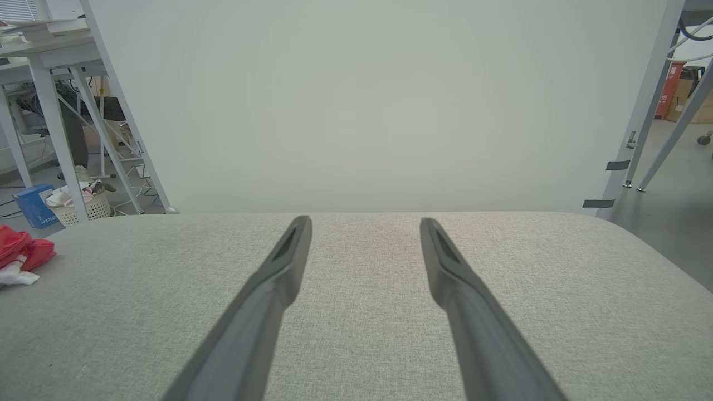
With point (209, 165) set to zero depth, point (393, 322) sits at -477 millimetres.
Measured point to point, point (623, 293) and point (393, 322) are 255 millimetres apart.
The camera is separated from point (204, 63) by 615 millimetres.
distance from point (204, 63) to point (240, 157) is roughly 228 millimetres
